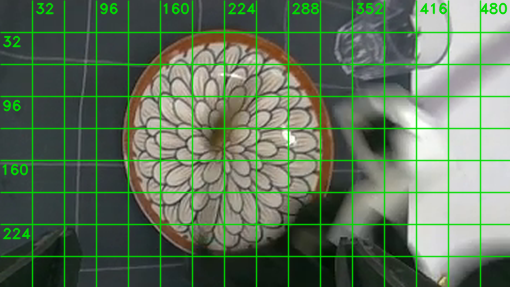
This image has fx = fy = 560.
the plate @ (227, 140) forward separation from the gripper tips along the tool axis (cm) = 28.5
